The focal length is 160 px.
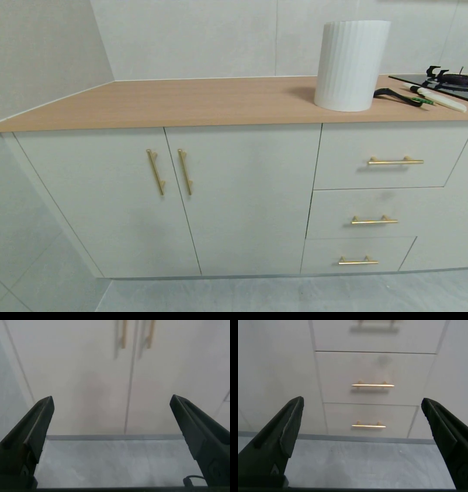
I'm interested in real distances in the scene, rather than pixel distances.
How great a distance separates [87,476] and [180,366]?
627mm

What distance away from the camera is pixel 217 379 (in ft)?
2.110

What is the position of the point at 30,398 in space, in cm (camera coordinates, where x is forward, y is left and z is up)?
(60.9, 34.3, 3.2)

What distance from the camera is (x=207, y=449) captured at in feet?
0.315

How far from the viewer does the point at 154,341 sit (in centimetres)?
52.2

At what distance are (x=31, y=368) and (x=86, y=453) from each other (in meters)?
0.515

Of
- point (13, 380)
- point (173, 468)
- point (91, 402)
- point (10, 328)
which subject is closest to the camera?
point (10, 328)

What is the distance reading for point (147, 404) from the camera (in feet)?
2.276

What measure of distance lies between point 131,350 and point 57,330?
0.793 feet

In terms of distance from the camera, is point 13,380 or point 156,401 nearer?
point 13,380

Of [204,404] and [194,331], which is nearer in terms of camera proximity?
[194,331]

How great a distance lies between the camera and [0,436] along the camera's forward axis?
473mm

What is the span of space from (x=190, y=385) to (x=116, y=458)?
496 millimetres

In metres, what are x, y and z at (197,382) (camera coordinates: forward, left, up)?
(0.644, -0.322, 0.091)

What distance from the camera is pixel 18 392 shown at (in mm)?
563

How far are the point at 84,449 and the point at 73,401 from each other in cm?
33.1

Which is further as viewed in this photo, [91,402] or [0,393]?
[91,402]

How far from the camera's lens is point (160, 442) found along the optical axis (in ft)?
3.004

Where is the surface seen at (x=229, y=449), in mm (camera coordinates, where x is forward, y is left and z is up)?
(86, -59, -23)

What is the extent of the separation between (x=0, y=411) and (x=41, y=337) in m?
0.274

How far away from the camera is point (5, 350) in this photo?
0.483 m

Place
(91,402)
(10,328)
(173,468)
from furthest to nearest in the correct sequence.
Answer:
1. (173,468)
2. (91,402)
3. (10,328)

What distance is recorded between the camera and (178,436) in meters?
0.926
